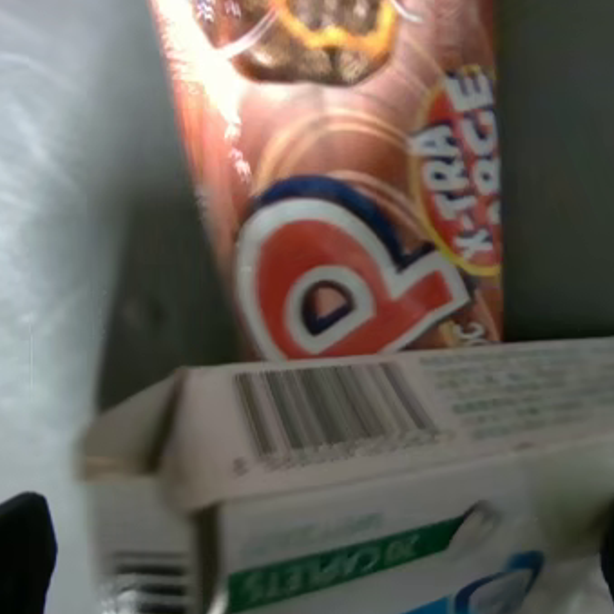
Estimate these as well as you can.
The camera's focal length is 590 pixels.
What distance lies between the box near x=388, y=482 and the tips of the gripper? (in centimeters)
Roughly 3.0 centimeters.

